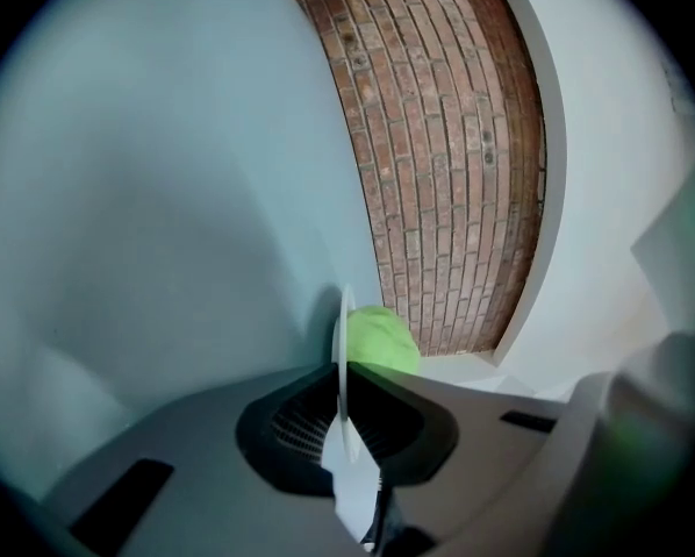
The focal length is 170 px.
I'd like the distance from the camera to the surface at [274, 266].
10.7 centimetres
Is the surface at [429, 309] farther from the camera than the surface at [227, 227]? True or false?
true
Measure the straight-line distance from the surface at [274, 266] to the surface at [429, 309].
80.9 centimetres
